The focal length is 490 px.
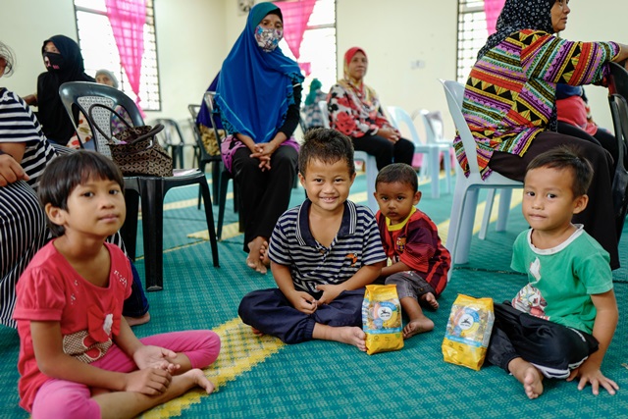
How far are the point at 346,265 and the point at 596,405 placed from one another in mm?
730

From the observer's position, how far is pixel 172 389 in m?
1.08

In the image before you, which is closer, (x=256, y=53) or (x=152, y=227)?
(x=152, y=227)

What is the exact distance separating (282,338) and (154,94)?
635 cm

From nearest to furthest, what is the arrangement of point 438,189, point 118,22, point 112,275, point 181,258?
point 112,275 → point 181,258 → point 438,189 → point 118,22

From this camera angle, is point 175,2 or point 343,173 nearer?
point 343,173

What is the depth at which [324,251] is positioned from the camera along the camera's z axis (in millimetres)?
1500

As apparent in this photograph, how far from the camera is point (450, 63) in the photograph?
21.2ft

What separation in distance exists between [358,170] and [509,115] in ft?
17.6

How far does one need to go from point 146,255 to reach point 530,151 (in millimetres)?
1469

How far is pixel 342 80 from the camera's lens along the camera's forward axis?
11.5 ft

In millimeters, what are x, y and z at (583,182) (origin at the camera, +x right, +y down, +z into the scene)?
(631, -64, 1152)

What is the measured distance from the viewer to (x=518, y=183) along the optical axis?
1.83m

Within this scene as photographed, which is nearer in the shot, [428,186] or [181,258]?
[181,258]

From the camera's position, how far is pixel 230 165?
257cm

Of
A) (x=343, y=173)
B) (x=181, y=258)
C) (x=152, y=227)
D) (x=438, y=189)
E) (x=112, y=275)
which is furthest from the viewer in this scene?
(x=438, y=189)

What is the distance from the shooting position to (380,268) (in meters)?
1.53

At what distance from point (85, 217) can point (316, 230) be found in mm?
707

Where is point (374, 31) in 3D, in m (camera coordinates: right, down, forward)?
(0.84, -2.48, 6.88)

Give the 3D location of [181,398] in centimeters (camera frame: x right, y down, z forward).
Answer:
(-30, 43, 111)

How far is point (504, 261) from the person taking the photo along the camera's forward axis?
223 cm

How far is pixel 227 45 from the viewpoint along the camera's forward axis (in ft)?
26.7

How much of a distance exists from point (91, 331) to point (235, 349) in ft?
1.46
